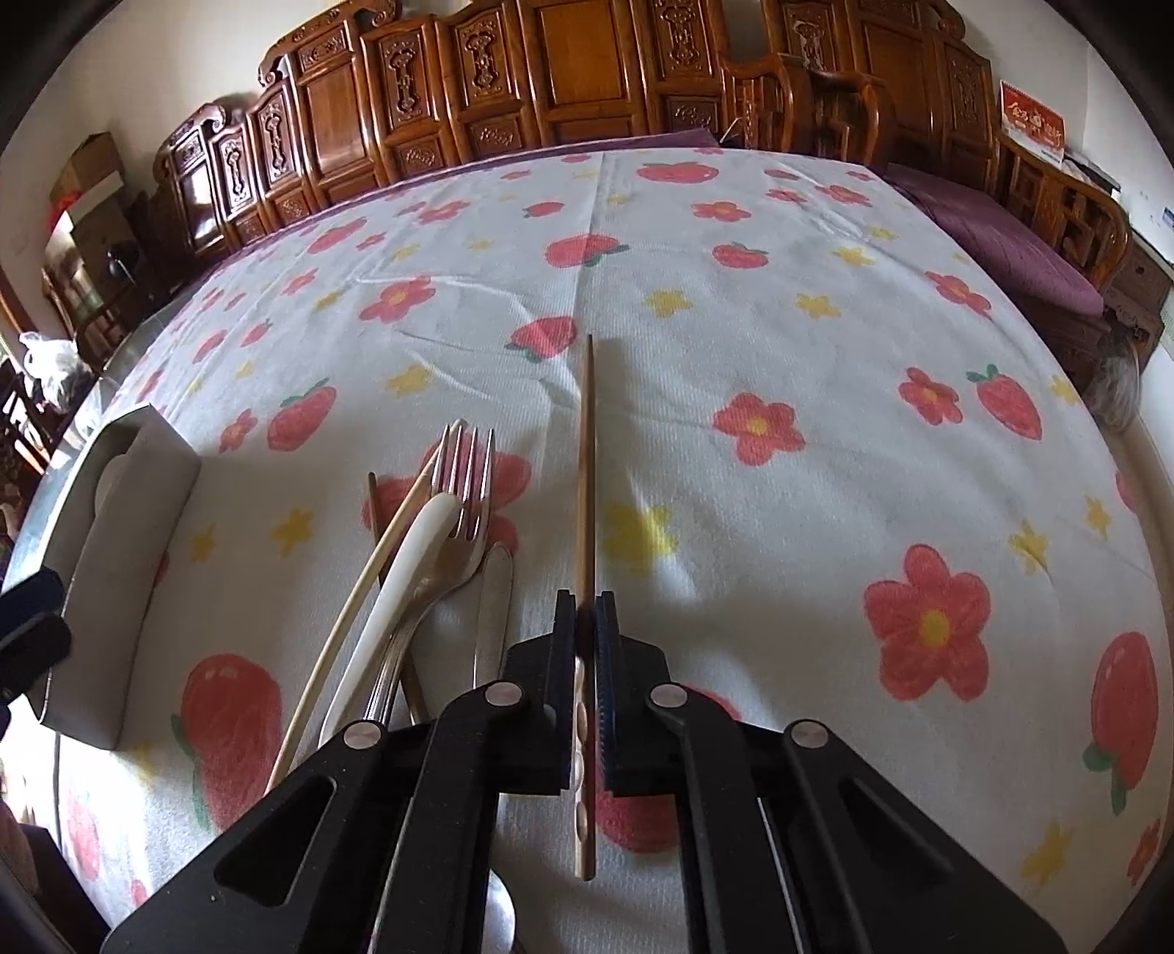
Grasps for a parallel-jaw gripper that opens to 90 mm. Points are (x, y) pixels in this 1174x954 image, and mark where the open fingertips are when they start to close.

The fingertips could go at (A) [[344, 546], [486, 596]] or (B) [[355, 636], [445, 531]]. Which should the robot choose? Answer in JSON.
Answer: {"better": "A", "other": "too_narrow"}

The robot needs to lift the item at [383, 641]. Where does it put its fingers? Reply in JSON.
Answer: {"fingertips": [[354, 558], [455, 611]]}

